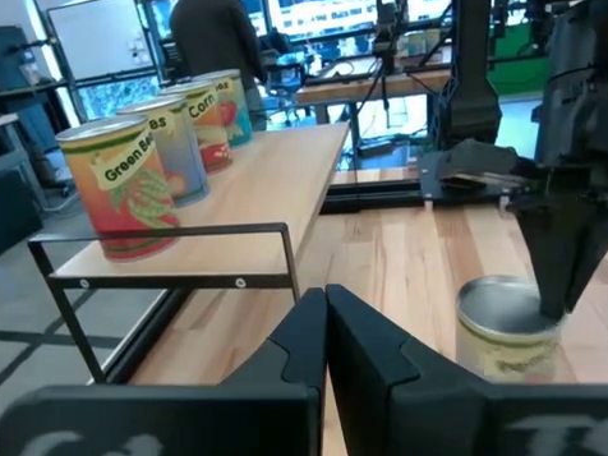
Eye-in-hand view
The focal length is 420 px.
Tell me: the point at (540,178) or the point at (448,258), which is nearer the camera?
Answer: The point at (540,178)
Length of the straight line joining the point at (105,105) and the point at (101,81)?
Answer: 26.7cm
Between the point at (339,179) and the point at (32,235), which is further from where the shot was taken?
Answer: The point at (32,235)
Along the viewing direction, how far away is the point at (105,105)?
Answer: 453.8cm
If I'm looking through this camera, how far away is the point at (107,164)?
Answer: 28.2cm
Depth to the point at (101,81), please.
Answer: 439.1cm
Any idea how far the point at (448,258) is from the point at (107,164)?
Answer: 40.8cm
